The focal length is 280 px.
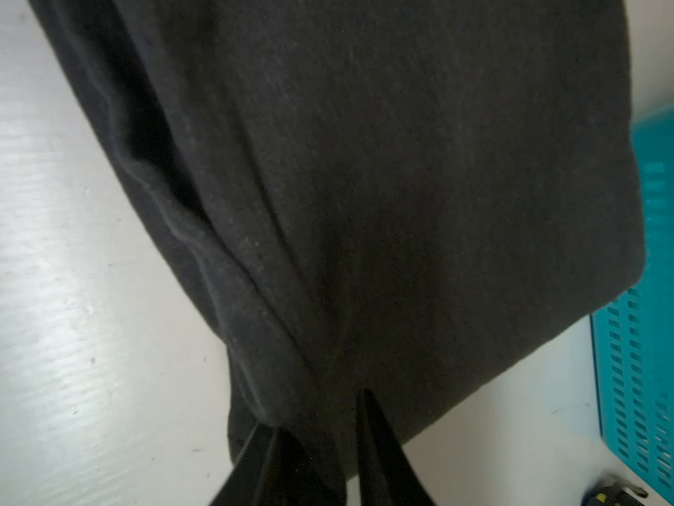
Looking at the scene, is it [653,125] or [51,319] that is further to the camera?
[653,125]

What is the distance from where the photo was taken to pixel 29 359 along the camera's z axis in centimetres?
9.5

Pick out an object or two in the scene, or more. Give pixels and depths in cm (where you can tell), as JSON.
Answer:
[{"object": "basket", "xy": [673, 307]}, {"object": "trousers", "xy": [389, 175], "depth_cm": 11.7}]

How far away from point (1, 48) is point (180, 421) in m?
0.142

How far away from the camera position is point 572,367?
0.887ft

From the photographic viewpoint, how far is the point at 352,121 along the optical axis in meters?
0.103

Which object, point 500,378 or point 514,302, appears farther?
point 500,378

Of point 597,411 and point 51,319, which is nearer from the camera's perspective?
point 51,319

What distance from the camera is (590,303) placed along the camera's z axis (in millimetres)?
183

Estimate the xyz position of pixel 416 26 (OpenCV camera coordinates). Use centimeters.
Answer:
(3.0, -8.1, 10.9)

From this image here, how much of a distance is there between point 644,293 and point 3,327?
345mm

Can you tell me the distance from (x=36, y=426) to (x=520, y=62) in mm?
248

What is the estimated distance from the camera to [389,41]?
10.4 cm

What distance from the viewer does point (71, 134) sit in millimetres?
92

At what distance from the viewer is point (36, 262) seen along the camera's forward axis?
9.2 centimetres

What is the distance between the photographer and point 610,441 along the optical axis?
0.277m

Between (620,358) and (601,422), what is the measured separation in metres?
0.079

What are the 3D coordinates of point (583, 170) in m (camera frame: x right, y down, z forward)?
(0.137, -0.044, 0.168)
